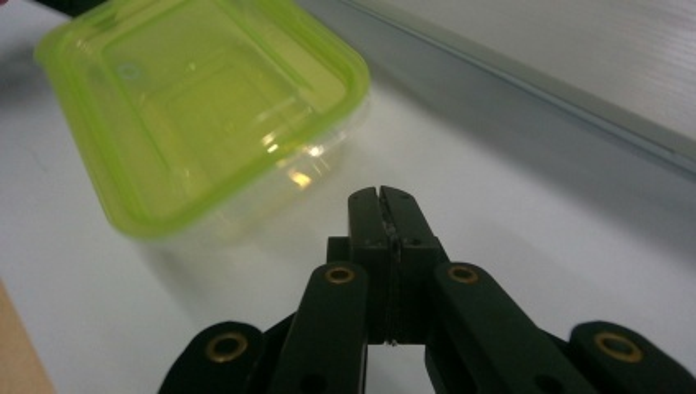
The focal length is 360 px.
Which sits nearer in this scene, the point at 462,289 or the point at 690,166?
the point at 462,289

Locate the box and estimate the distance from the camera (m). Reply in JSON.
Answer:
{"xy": [204, 105], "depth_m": 0.204}

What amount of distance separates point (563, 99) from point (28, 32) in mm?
370

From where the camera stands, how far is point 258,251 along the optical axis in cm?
16.6

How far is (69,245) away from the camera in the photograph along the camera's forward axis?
0.18m

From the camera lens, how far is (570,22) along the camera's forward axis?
0.592ft

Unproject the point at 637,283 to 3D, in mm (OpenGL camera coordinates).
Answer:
(111, -33, -135)

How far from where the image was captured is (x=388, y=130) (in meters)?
0.18

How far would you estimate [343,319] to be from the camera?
0.06 metres

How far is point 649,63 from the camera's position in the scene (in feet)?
0.53

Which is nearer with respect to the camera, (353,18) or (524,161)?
(524,161)

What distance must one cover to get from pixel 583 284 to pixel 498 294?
9.8 centimetres

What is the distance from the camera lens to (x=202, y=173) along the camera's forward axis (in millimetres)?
185

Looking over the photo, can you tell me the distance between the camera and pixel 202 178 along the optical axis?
18.4cm

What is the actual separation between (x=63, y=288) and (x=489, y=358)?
202 mm

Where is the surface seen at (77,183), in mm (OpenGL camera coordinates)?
(-152, 8, -200)

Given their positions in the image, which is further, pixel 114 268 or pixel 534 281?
pixel 114 268

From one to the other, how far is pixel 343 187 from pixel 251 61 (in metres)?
0.10
